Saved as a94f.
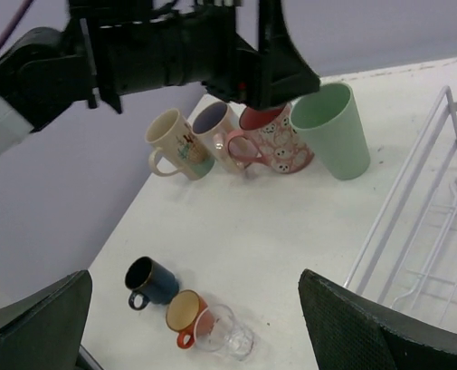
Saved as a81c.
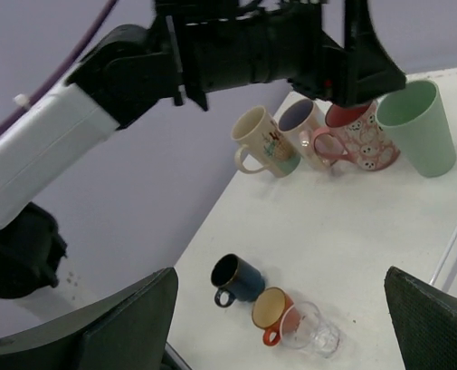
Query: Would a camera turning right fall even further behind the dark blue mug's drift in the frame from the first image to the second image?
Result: no
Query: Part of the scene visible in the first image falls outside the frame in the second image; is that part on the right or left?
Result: right
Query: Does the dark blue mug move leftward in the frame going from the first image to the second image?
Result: no
